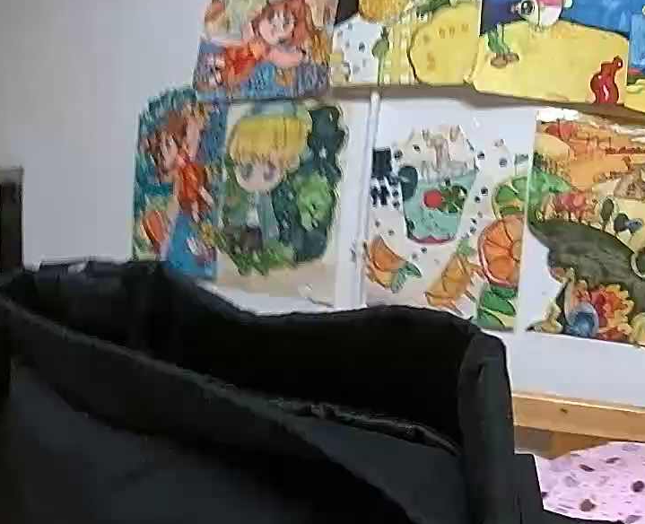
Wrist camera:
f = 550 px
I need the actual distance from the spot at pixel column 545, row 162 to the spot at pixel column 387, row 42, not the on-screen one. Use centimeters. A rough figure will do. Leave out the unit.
33

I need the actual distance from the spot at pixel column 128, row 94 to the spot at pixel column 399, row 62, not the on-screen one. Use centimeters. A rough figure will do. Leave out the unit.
62

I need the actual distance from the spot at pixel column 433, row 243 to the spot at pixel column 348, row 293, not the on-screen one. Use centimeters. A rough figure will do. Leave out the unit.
17

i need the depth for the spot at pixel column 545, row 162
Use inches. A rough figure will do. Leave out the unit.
32

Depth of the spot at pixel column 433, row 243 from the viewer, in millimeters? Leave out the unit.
895

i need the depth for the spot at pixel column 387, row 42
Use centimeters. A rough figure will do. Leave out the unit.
88

